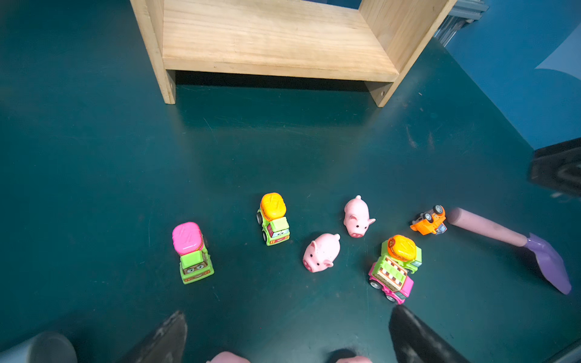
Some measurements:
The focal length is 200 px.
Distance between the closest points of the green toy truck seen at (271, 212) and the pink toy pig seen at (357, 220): 79 mm
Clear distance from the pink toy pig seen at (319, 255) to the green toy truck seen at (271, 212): 24 mm
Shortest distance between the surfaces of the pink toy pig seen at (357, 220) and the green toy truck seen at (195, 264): 168 mm
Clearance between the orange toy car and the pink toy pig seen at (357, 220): 77 mm
